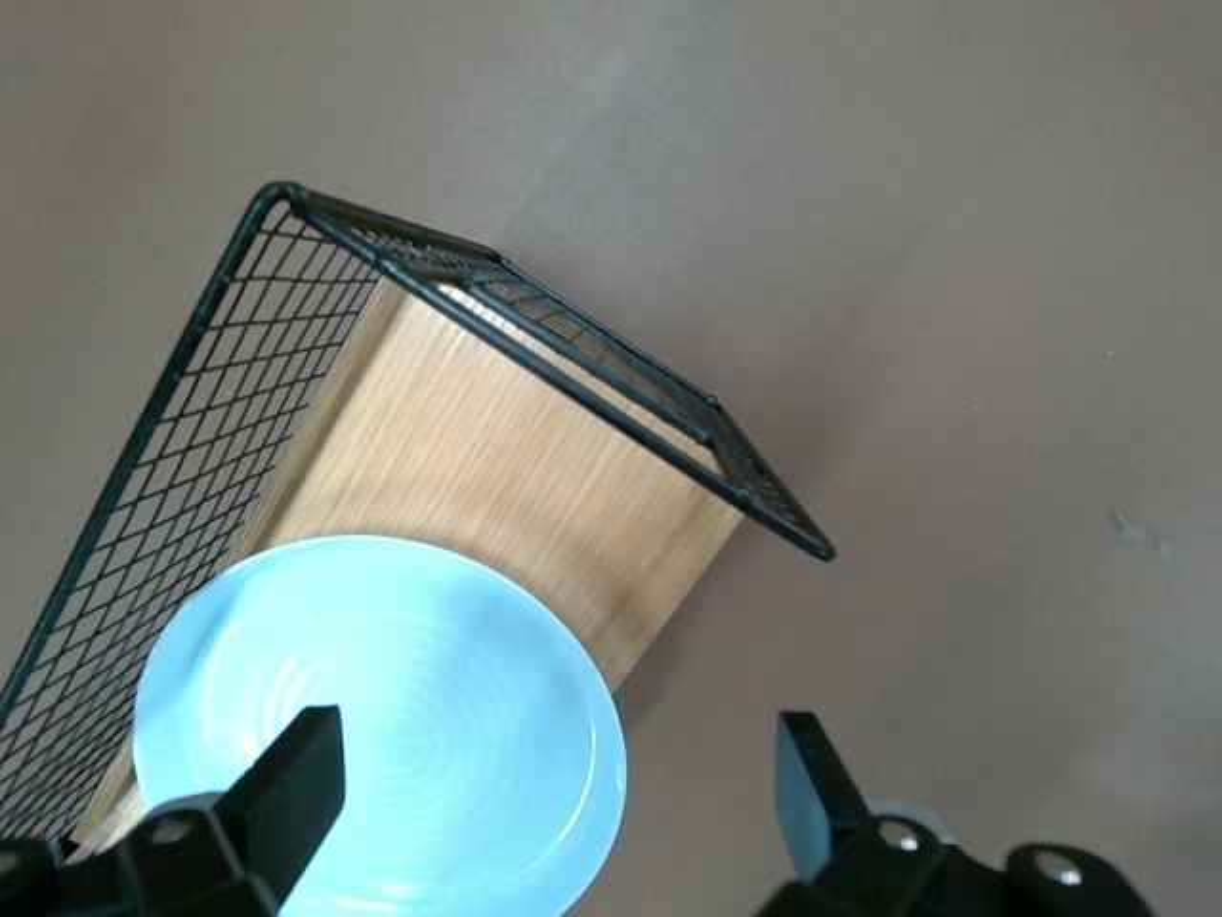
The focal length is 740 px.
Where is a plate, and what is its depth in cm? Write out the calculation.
Position in the image: (380, 726)
Opposite edges: (134, 725), (619, 725)
Size in the image = 619 − 134 = 485 px
True size ≈ 17.9 cm
Distance from the camera = focal length × true size / size in the image = 740 × 17.9 / 485 = 27.3 cm
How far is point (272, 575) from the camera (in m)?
0.27
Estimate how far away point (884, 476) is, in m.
0.43
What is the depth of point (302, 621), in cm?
27.5
